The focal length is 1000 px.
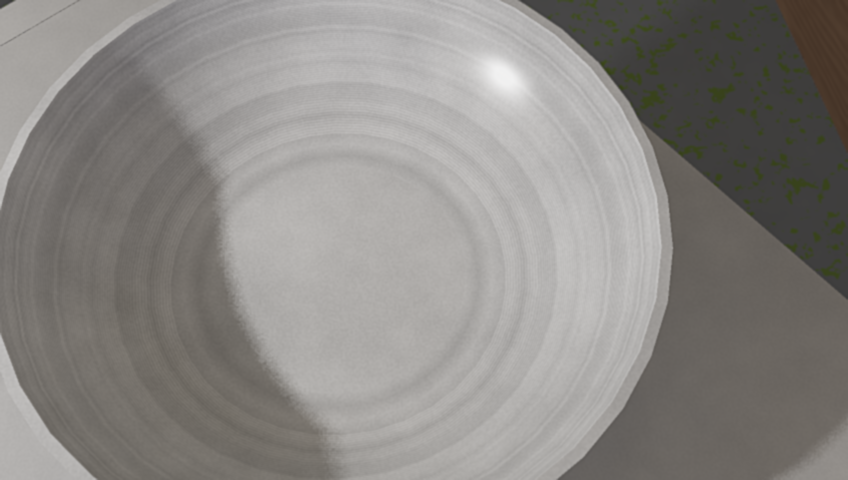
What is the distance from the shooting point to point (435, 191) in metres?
0.32

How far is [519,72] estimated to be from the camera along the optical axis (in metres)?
0.31

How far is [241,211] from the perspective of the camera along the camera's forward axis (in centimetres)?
31.2

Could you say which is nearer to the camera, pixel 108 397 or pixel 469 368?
pixel 108 397

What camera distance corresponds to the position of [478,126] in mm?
317

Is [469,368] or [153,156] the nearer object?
[469,368]

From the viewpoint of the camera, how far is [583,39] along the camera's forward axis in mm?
1003

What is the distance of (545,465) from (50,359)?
0.13 m

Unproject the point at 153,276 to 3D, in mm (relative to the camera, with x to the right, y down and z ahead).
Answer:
(-80, 11, 298)

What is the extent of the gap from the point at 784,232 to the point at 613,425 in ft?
2.22

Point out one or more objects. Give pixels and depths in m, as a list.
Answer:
- bowl (330, 246): 0.306 m

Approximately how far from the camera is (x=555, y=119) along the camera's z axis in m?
0.30

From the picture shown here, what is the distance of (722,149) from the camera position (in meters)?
0.94

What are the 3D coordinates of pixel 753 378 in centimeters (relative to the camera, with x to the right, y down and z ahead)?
(9.6, 4.0, 29.2)

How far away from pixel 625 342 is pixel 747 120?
2.488 ft

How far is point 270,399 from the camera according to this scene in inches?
11.15

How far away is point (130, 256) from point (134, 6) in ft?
0.35

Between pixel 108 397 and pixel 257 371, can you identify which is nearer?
pixel 108 397
